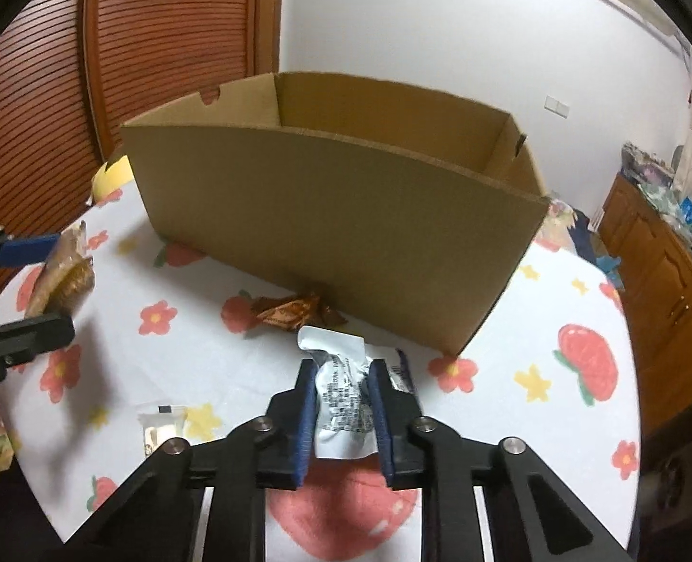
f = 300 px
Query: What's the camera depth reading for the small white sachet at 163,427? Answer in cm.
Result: 12.5 cm
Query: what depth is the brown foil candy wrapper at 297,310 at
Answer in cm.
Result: 18.0 cm
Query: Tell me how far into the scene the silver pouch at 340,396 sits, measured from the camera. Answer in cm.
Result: 11.1 cm
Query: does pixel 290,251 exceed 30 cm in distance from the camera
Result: no
